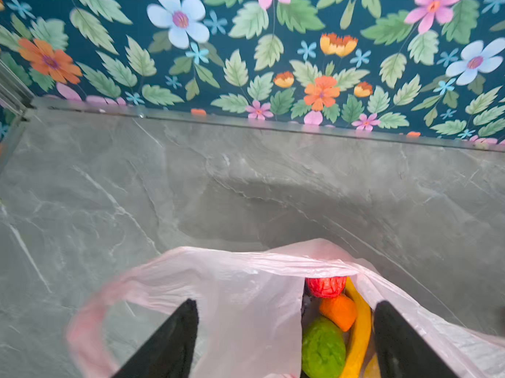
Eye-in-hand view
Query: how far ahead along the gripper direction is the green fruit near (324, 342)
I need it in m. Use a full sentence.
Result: Along where the gripper points, the separation between its tips and the green fruit near (324, 342) is 0.134 metres.
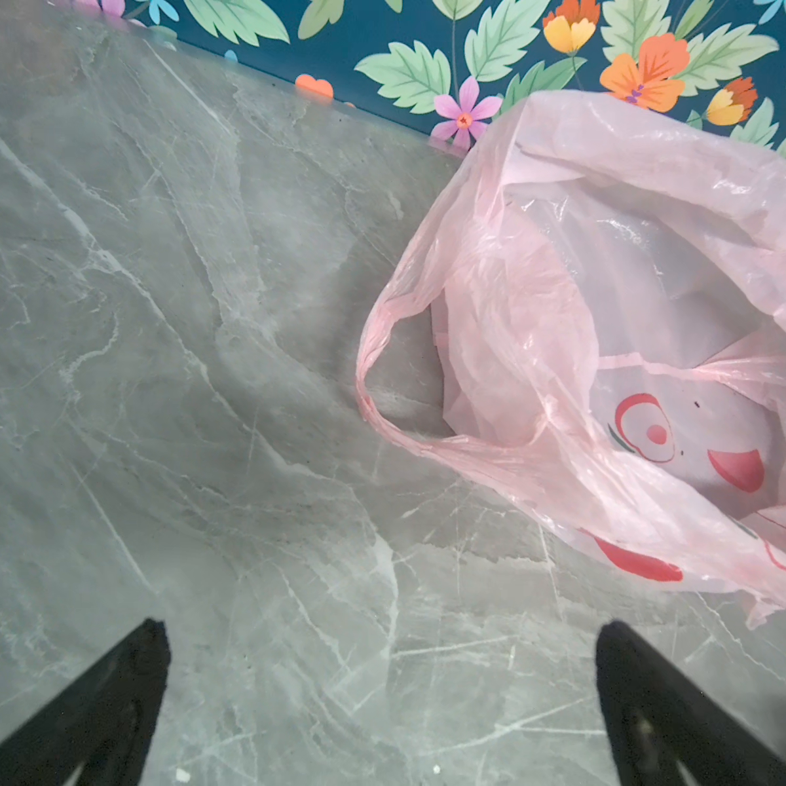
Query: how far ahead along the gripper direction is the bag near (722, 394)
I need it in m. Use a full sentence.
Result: Along where the gripper points, the separation between its tips and the bag near (722, 394) is 0.262 metres.
